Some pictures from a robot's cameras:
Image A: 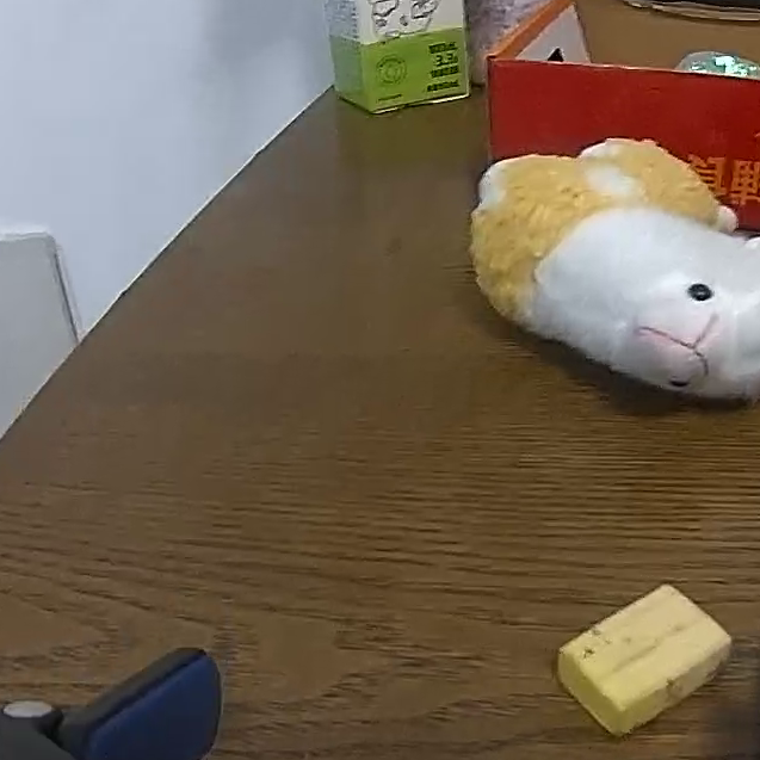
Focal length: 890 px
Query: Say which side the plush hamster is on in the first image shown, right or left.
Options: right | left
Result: right
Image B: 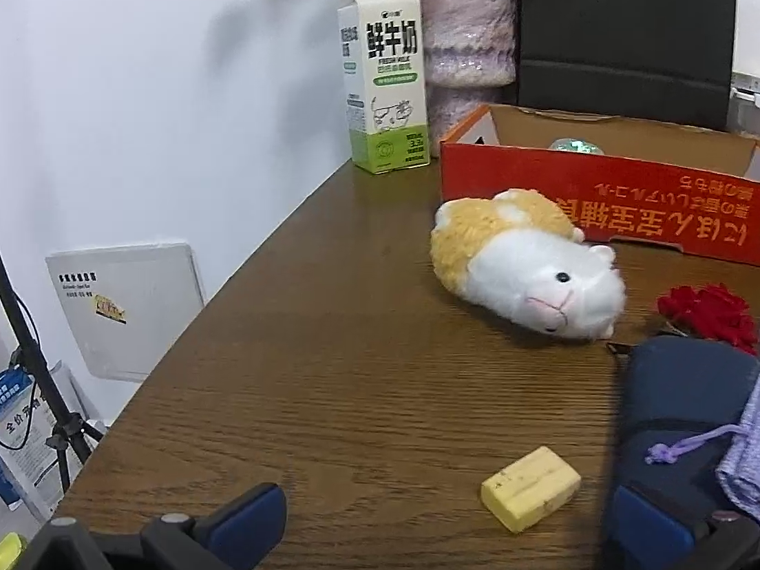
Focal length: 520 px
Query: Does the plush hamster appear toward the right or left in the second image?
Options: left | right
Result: right
